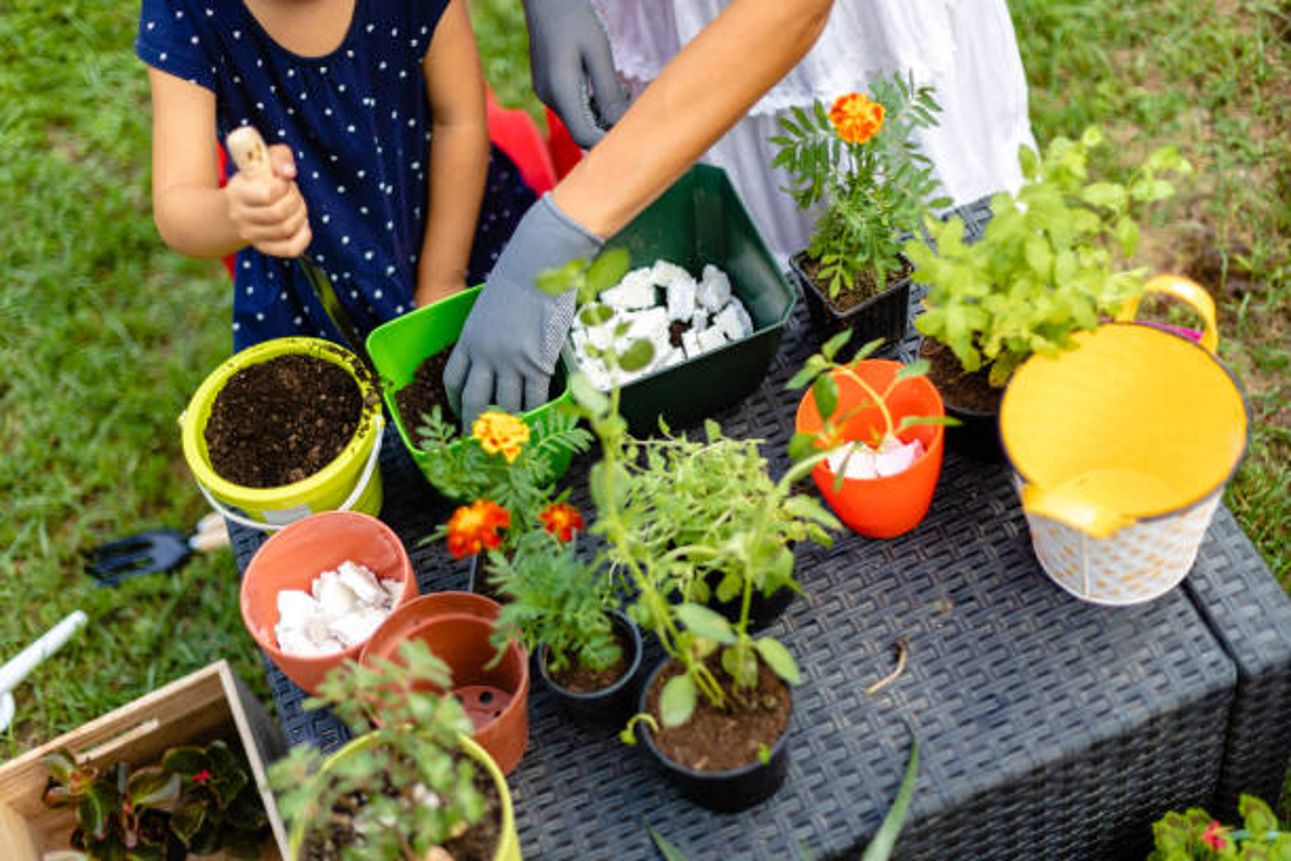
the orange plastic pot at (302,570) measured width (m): 0.13
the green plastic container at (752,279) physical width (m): 0.18
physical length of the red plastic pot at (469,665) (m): 0.13
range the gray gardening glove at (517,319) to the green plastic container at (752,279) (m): 0.19
